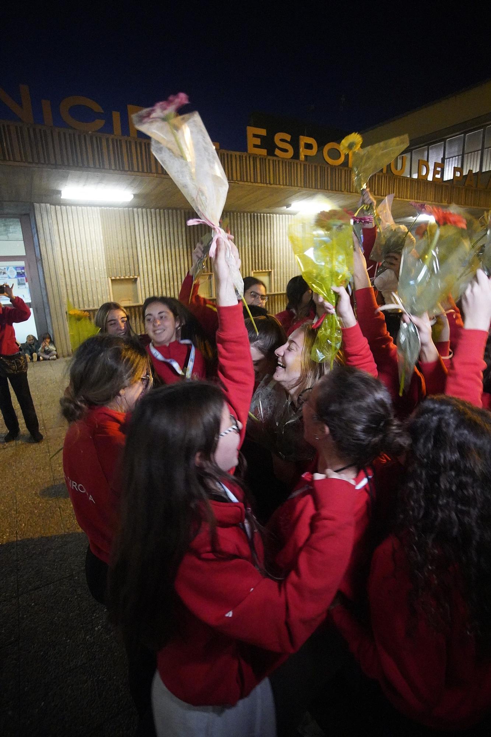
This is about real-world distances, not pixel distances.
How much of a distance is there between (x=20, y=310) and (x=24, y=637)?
12.2 ft

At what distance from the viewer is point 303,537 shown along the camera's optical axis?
3.39 feet

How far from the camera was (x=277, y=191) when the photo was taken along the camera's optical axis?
800 centimetres

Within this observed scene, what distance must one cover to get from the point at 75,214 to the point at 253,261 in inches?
192

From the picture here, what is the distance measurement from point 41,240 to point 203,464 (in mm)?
9204

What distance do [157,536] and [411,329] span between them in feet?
4.08

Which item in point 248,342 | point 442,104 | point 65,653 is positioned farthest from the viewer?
point 442,104

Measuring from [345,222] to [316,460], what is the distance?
1026 millimetres

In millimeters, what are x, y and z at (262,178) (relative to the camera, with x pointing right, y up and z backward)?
(355, 3896, -7305)

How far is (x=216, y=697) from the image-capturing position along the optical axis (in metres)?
0.98

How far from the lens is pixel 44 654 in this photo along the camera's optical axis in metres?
2.00

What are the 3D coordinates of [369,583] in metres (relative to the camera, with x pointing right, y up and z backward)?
(0.38, -0.67, -1.10)

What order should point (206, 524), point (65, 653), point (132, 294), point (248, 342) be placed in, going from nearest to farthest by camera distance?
1. point (206, 524)
2. point (248, 342)
3. point (65, 653)
4. point (132, 294)

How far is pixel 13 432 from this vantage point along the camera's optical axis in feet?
15.1

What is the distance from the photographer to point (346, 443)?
111cm

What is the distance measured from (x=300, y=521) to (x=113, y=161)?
6.87 metres

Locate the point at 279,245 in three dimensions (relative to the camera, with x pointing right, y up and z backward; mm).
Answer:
(1070, 3848, -11141)

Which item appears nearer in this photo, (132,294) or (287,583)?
(287,583)

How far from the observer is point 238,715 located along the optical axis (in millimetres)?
1026

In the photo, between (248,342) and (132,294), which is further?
(132,294)

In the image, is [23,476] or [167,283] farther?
[167,283]

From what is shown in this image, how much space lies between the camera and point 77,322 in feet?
11.1

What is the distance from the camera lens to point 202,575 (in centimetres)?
90
